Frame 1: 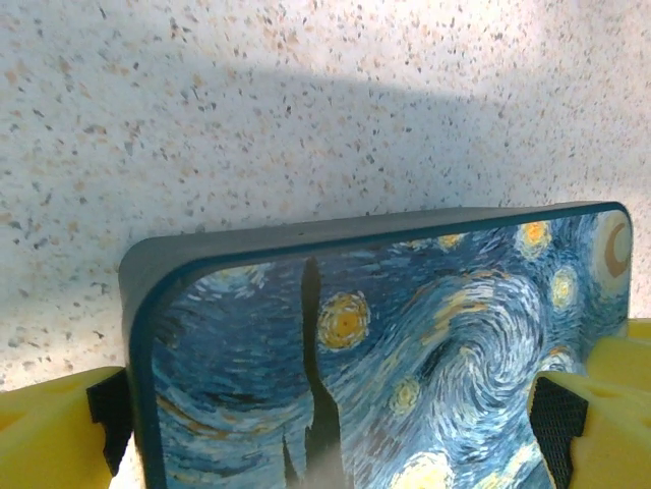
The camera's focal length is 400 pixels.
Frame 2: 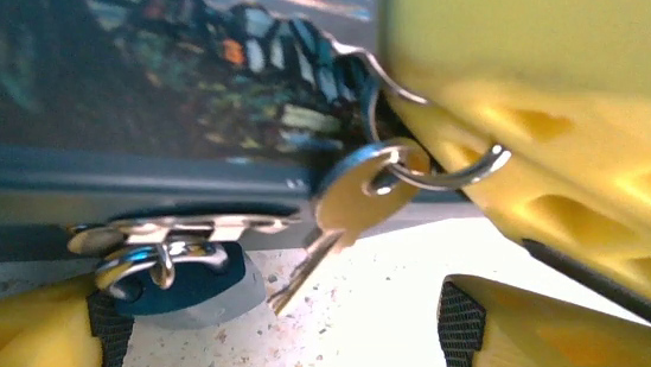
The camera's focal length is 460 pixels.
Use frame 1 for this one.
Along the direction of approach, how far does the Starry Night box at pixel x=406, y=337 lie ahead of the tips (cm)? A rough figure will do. about 1 centimeter
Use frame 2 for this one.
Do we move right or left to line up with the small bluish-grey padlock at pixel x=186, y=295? left
